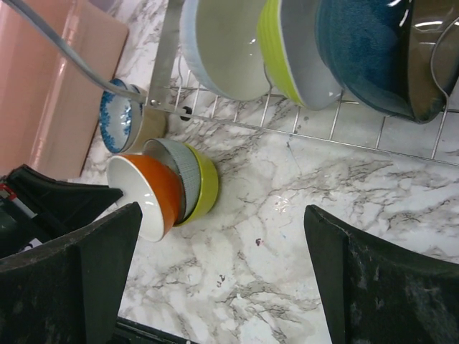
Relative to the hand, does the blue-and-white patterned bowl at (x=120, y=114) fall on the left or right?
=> left
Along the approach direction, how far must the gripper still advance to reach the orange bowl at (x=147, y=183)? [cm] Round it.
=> 11
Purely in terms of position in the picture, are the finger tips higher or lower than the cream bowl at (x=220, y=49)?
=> lower
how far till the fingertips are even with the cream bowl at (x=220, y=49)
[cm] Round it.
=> 17
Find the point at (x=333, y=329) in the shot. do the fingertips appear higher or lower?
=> higher
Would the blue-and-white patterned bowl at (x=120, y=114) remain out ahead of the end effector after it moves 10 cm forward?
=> yes
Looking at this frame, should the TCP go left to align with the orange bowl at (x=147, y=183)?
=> yes
